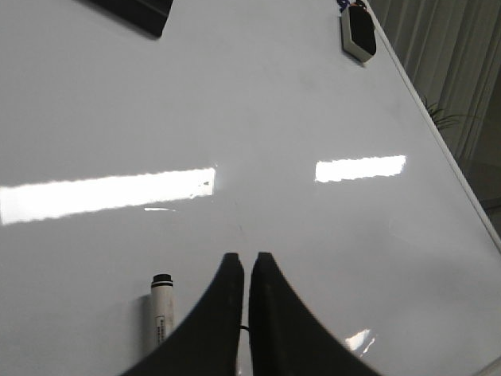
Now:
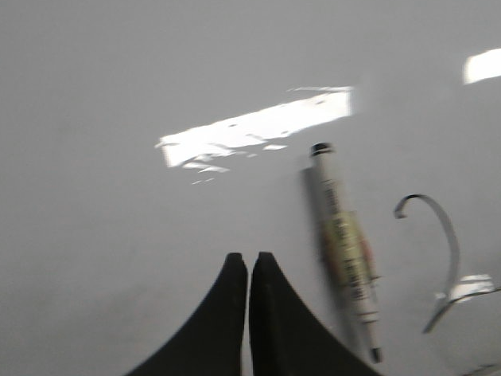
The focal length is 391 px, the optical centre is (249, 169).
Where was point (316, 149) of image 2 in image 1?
[156, 279]
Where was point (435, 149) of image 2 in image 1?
hidden
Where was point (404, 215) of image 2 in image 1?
hidden
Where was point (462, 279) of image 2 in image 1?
out of view
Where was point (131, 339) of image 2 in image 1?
out of view
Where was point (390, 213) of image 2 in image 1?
hidden
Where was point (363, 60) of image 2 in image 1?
[216, 192]
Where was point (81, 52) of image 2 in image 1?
out of view
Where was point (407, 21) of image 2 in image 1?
[258, 161]
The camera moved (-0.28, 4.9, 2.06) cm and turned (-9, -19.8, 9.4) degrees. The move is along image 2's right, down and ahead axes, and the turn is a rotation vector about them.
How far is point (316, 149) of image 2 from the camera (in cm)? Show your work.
Match in image 1: (156, 279)
Lens distortion: small
Without the rotation = (156, 279) rotated by (9, 19.8, -9.4) degrees = (307, 216)
Shift in y = 216 - 149 = 67 px
Pixels from centre = 216 - 169 = 47 px
Depth = (focal length · move down - pixels from centre · move ahead) / shift = (391 · 4.9 - 47 · 2.06) / 67 = (1915.9 - 96.82) / 67 = 1819.08 / 67 = 27.2 cm
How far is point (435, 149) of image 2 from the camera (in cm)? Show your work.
Match in image 1: hidden, so can't triangulate
Estimated depth ≈ 30.4 cm
